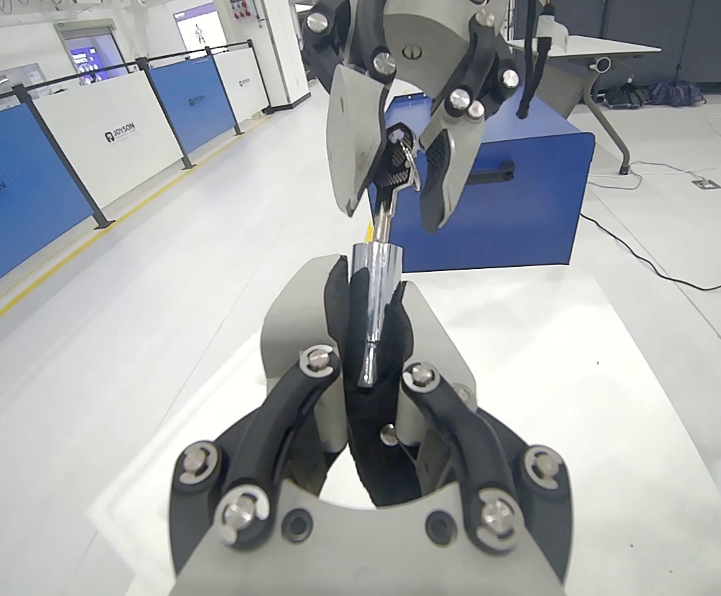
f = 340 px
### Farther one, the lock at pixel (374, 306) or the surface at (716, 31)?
surface at (716, 31)

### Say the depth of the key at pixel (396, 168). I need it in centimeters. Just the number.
12.8

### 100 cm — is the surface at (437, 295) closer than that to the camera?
yes

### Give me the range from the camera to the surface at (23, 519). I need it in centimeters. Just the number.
103.7

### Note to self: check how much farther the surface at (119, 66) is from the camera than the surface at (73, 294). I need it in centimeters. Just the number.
95.0

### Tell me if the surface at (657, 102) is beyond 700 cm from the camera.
no

